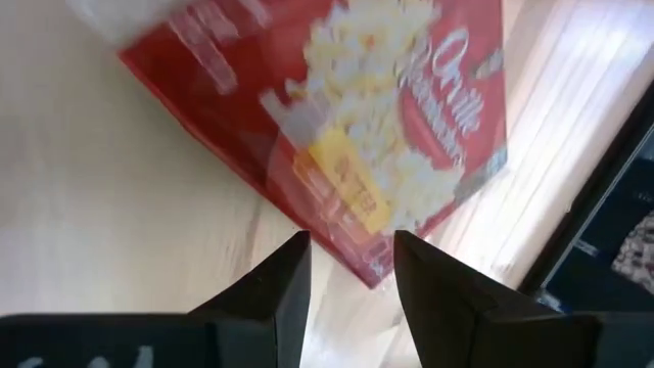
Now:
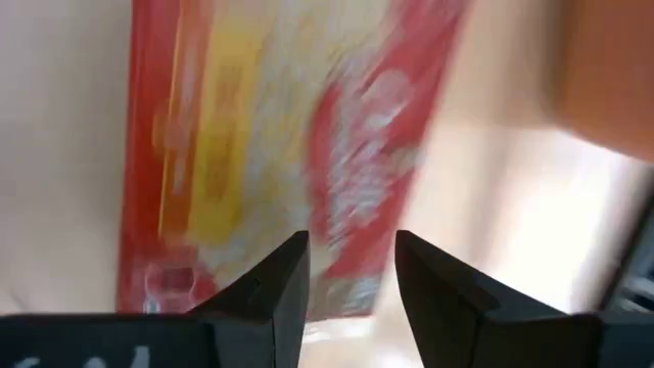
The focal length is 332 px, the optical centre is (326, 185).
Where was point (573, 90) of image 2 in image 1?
out of view
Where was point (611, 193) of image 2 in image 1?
[597, 120]
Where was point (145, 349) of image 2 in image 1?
on the gripper
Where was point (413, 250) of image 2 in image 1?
on the gripper
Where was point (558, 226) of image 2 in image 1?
[553, 130]
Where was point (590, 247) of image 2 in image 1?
[560, 180]
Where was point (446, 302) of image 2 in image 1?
on the gripper
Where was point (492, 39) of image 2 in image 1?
out of view
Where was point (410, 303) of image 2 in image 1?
on the gripper
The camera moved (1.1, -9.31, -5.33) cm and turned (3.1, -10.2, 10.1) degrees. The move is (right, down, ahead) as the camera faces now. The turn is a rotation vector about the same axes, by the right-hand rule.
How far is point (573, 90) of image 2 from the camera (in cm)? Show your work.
In image 1: out of view, so can't triangulate
Depth ≈ 17.1 cm
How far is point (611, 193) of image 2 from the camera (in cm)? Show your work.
In image 1: (597, 120)
Lens distortion: small
Corrected for the turn = (597, 120) rotated by (-3.1, 10.2, -10.1) degrees = (690, 68)
Shift in y = 68 − 193 = -125 px
Pixels from centre = 68 − 185 = -117 px
Depth = (focal length × move down − pixels from centre × move ahead) ÷ shift = (332 × (-9.31) − (-117) × (-5.33)) ÷ (-125) = (-3090.92 − 623.61) ÷ (-125) = -3714.53 ÷ (-125) = 29.7 cm
